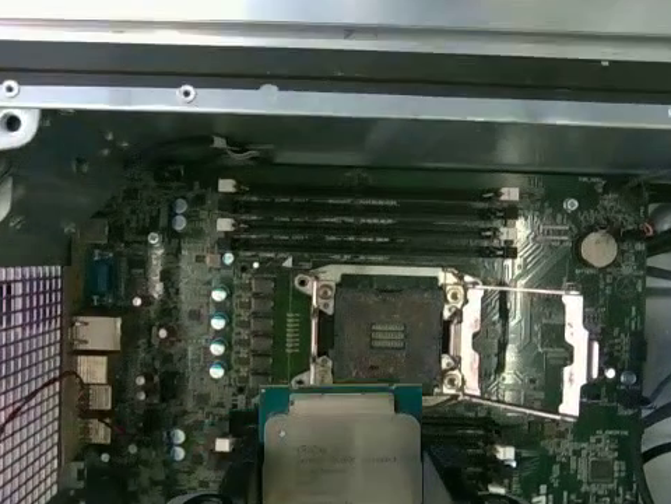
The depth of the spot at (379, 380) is 304 mm.
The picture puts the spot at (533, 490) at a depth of 312 mm.
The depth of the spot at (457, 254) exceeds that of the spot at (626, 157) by 47 mm.
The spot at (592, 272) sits 314 mm from the camera.
